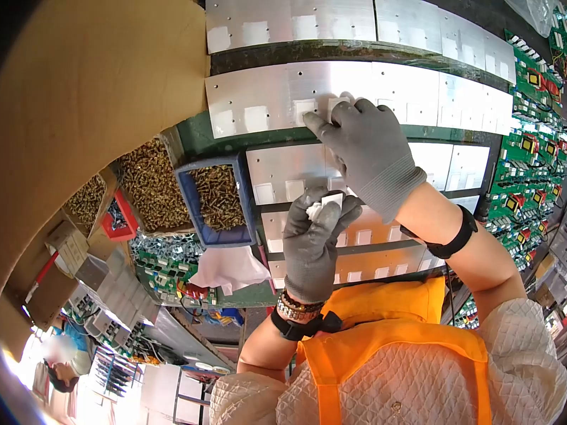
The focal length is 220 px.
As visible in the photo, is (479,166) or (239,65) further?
(479,166)

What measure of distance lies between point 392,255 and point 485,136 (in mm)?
313

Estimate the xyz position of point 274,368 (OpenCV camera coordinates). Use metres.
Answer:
(-0.022, 0.270, 0.306)

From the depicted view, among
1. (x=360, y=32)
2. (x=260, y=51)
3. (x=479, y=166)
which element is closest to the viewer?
(x=360, y=32)

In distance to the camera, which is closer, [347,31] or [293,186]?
[347,31]

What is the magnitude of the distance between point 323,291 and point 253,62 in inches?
12.44

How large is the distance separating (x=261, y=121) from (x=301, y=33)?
5.03 inches

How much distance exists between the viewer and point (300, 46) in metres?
0.23

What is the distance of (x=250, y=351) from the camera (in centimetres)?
31.3

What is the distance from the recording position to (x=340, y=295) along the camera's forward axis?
444mm

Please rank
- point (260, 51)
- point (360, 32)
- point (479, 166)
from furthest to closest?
point (479, 166) > point (260, 51) > point (360, 32)

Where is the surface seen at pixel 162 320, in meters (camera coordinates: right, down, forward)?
(-0.463, 0.406, 0.653)

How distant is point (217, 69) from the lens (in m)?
0.24

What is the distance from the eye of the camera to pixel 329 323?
0.30 metres

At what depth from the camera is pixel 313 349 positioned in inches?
9.14

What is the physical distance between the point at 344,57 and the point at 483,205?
403 mm

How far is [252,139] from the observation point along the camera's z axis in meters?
0.30

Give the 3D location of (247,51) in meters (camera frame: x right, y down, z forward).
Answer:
(-0.053, -0.213, 0.229)

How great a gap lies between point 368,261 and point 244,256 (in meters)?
0.24

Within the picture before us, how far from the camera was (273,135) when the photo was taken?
0.961 ft

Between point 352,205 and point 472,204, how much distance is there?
0.28 m

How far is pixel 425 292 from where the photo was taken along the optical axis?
1.231 feet

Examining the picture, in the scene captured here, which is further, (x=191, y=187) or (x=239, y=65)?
(x=191, y=187)
